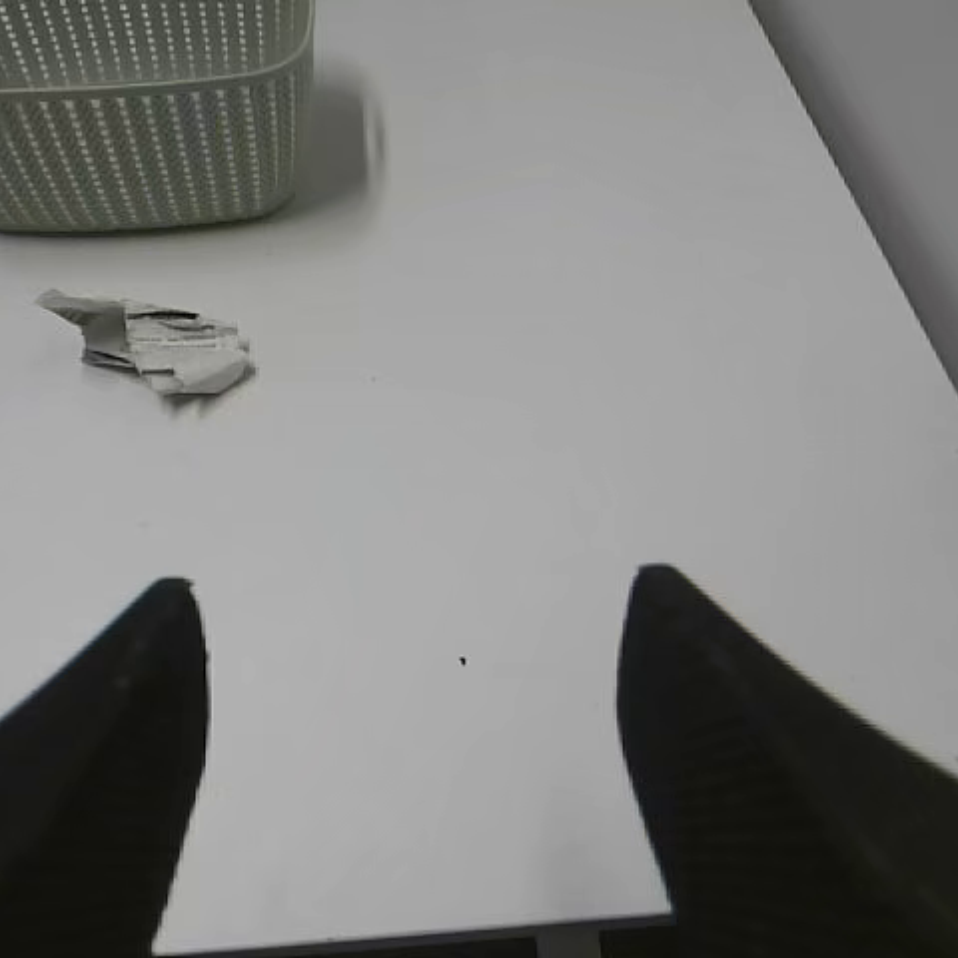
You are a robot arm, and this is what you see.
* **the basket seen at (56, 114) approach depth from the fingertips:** 36.4 centimetres.
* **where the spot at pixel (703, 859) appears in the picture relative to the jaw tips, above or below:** Below.
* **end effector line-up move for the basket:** Left 15.3 centimetres / up 2.4 centimetres.
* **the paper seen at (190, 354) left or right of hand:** Left.
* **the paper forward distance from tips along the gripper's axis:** 32.6 centimetres.
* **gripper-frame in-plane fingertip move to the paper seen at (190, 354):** Left 9.8 centimetres / down 7.6 centimetres.
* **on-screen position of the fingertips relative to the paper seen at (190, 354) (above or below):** Below.
